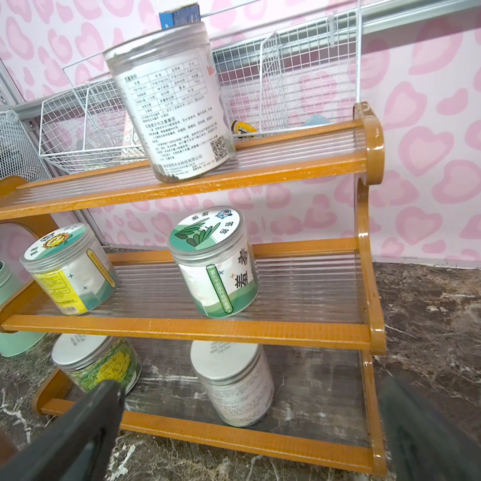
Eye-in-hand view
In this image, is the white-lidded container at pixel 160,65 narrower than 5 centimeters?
No
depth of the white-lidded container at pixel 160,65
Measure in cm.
19.6
